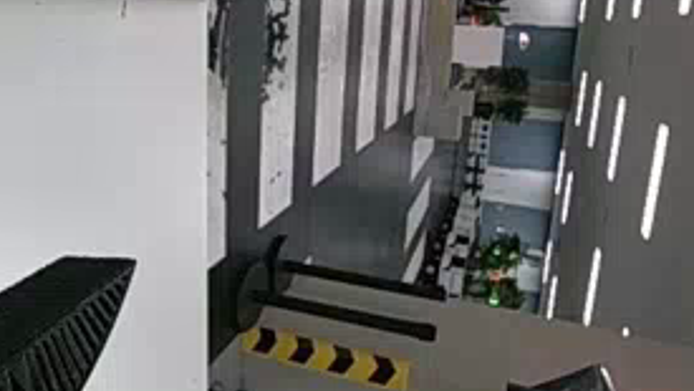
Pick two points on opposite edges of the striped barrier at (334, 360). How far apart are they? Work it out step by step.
Actual span ≈ 78.4 cm
Edge pixels: (242, 337), (406, 378)
Span in pixels = sqrt((406 - 242)^2 + (378 - 337)^2) = 169 px
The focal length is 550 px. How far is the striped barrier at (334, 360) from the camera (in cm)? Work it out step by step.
Depth = focal length * actual span / span in pixels = 550 * 78.4 / 169 = 255.1 cm
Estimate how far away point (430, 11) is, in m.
6.77
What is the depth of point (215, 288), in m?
2.31
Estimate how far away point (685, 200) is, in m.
4.82
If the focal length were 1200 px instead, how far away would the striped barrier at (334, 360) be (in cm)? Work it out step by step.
Depth = focal length * actual span / span in pixels = 1200 * 78.4 / 169 = 556.7 cm
